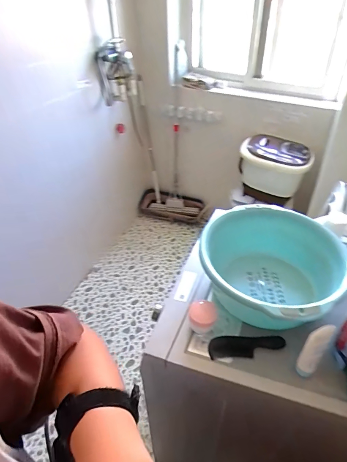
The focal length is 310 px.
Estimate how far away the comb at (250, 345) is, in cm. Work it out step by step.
Edge pixels: (207, 348), (286, 345)
Physical size ≈ 17.8 cm
Size in the image = √((286 − 207)² + (348 − 345)²) = 79 px
Depth = focal length × physical size / size in the image = 310 × 17.8 / 79 = 69.8 cm
